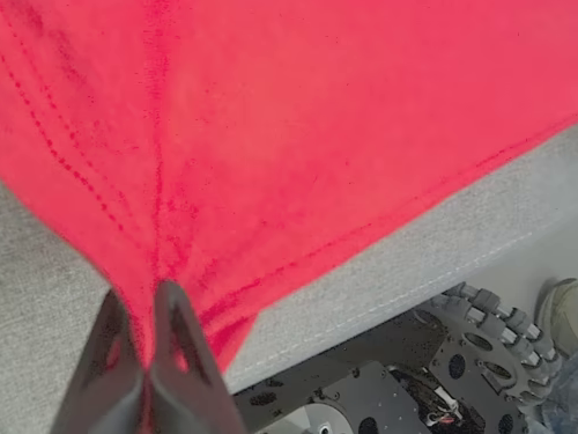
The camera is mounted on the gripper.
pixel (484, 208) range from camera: 305mm.
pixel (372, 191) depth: 222mm.
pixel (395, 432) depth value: 511mm.
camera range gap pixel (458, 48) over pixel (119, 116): 97mm.
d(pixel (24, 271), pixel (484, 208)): 225mm.
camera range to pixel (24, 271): 161mm.
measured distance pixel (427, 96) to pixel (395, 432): 357mm.
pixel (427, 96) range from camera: 243mm.
